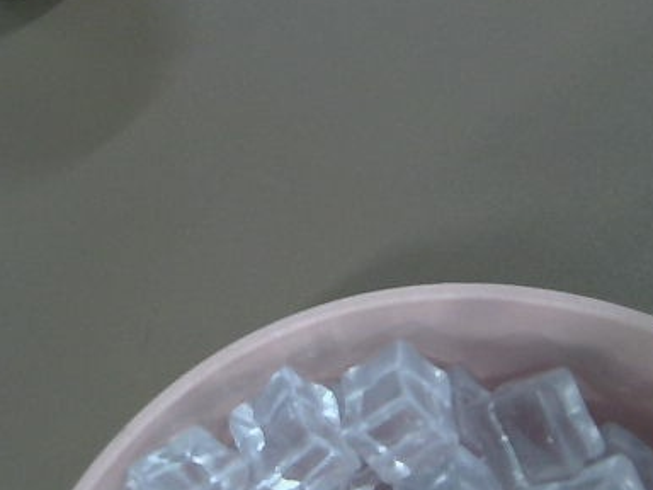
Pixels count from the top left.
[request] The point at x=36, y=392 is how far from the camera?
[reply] 29 cm
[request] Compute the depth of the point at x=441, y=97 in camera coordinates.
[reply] 31 cm
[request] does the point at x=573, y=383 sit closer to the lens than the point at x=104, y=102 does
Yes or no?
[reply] yes
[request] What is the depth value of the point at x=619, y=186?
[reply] 29 cm
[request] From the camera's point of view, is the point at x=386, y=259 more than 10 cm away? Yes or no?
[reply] yes
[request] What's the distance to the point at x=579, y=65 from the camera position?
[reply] 31 cm
